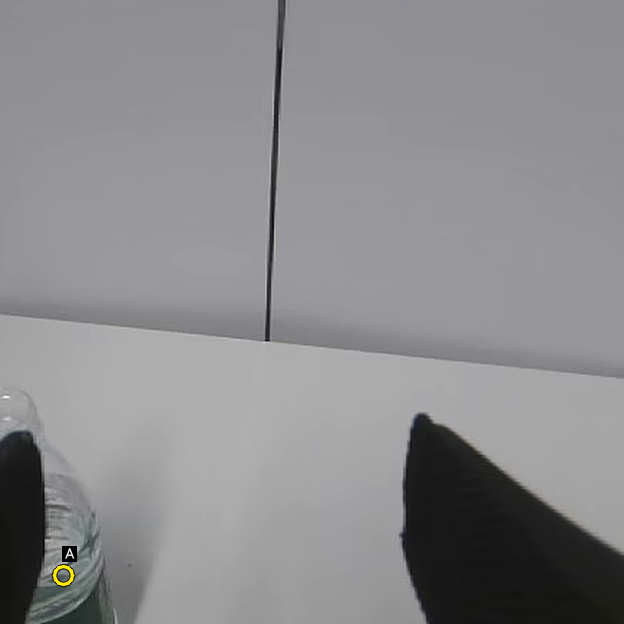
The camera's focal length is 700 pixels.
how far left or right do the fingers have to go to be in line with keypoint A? Left by 66 millimetres
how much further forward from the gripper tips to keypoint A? 131 millimetres
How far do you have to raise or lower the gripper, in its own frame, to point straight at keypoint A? Down by 151 millimetres
